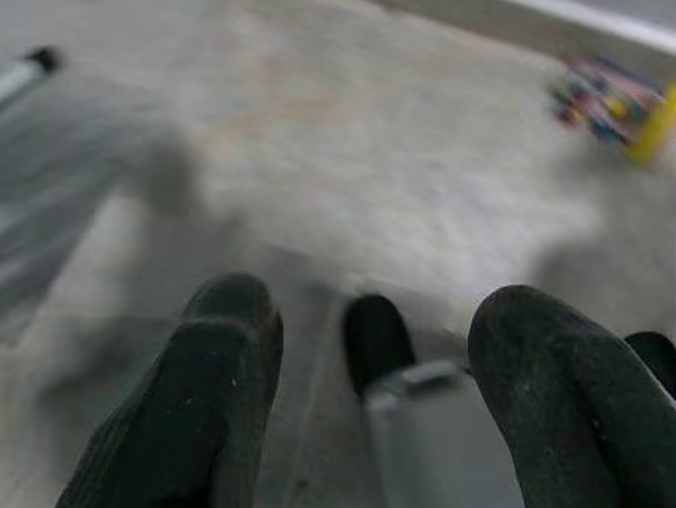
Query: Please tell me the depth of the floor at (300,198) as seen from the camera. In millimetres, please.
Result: Its depth is about 640 mm.
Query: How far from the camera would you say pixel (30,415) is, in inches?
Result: About 24.7 in from the camera.
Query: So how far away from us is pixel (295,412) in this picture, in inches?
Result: It's 24.5 in away.
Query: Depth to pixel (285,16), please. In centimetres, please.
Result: 64.9 cm or so.
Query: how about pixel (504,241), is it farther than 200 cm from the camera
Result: no
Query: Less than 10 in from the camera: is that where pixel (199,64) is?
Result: no
